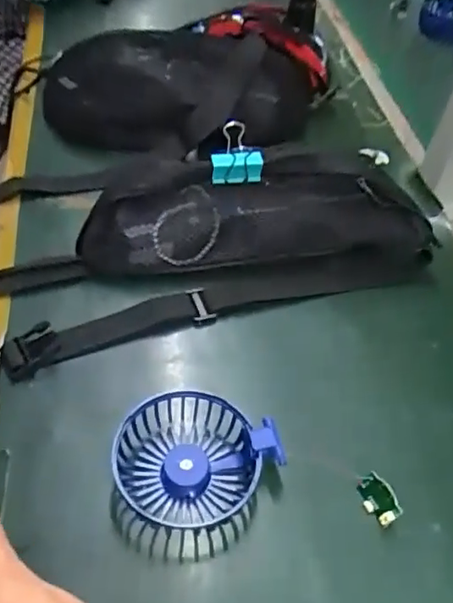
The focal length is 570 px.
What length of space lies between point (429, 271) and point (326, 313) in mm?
99

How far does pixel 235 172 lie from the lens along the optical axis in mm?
464

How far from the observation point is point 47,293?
455 millimetres

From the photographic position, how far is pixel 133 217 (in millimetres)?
460

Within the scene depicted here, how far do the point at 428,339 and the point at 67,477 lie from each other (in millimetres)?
282

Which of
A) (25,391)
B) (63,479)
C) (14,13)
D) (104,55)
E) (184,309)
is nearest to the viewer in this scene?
(63,479)

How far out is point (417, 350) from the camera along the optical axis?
430mm

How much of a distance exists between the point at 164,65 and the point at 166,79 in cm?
2.6

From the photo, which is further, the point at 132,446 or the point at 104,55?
the point at 104,55

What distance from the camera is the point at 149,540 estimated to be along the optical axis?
33.7 centimetres

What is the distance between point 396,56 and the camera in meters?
0.91

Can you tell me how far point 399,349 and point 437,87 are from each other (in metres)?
0.58

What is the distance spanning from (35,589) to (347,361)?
10.64 inches

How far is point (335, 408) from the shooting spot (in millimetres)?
392

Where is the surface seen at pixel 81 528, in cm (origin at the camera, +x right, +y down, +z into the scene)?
(-9.3, 14.6, 35.5)

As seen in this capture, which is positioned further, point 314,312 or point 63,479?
point 314,312

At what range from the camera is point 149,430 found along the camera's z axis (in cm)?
37.6

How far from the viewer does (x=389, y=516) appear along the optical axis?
0.34m

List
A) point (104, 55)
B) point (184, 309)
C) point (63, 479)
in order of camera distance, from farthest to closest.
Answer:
point (104, 55)
point (184, 309)
point (63, 479)

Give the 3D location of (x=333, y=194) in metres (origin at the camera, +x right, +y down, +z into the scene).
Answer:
(0.086, -0.086, 0.465)

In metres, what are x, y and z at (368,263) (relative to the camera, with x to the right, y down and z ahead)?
(0.118, -0.031, 0.475)

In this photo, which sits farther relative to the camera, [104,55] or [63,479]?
[104,55]

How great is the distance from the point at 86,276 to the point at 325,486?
0.819 ft
